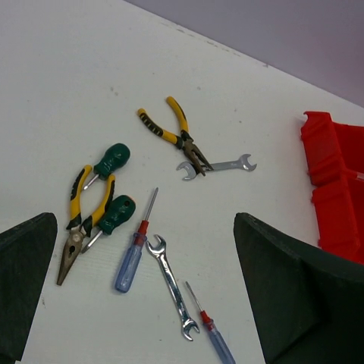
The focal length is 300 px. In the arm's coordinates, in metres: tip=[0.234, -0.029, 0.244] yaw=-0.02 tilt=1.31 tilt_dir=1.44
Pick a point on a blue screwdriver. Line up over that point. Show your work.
Blue screwdriver: pixel (130, 262)
Going straight down, the gripper lands at: (74, 274)
Offset right in the image ≈ 0.069 m
Offset up in the image ≈ 0.017 m
Image right, in the arm's axes = (cos(yaw), sin(yaw)) = (cos(-0.02), sin(-0.02)) = (1.000, -0.020)
Image up, in the arm's axes = (-sin(yaw), cos(yaw)) = (0.020, 1.000)
Move = offset right × image right + offset up × image up = 0.069 × (1.000, -0.020) + 0.017 × (0.020, 1.000) = (0.069, 0.016) m
Target = tip + move = (0.234, -0.029) + (0.069, 0.016) = (0.303, -0.013) m
Distance to move = √(0.069² + 0.016²) = 0.071 m
Already lined up (within 0.02 m)? 0.071 ≥ 0.02, so no
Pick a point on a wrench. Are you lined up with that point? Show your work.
Wrench: pixel (219, 164)
Going straight down, the gripper lands at: (74, 274)
Offset right in the image ≈ 0.230 m
Offset up in the image ≈ 0.198 m
Image right, in the arm's axes = (cos(yaw), sin(yaw)) = (cos(-0.02), sin(-0.02)) = (1.000, -0.020)
Image up, in the arm's axes = (-sin(yaw), cos(yaw)) = (0.020, 1.000)
Move = offset right × image right + offset up × image up = 0.230 × (1.000, -0.020) + 0.198 × (0.020, 1.000) = (0.234, 0.193) m
Target = tip + move = (0.234, -0.029) + (0.234, 0.193) = (0.468, 0.164) m
Distance to move = √(0.234² + 0.193²) = 0.303 m
Lined up (within 0.02 m)? 0.303 ≥ 0.02, so no
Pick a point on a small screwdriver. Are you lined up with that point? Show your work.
Small screwdriver: pixel (214, 341)
Going straight down, the gripper lands at: (74, 274)
Offset right in the image ≈ 0.197 m
Offset up in the image ≈ -0.082 m
Image right, in the arm's axes = (cos(yaw), sin(yaw)) = (cos(-0.02), sin(-0.02)) = (1.000, -0.020)
Image up, in the arm's axes = (-sin(yaw), cos(yaw)) = (0.020, 1.000)
Move = offset right × image right + offset up × image up = 0.197 × (1.000, -0.020) + (-0.082) × (0.020, 1.000) = (0.195, -0.086) m
Target = tip + move = (0.234, -0.029) + (0.195, -0.086) = (0.429, -0.115) m
Distance to move = √(0.195² + (-0.086)²) = 0.213 m
Lined up (within 0.02 m)? 0.213 ≥ 0.02, so no
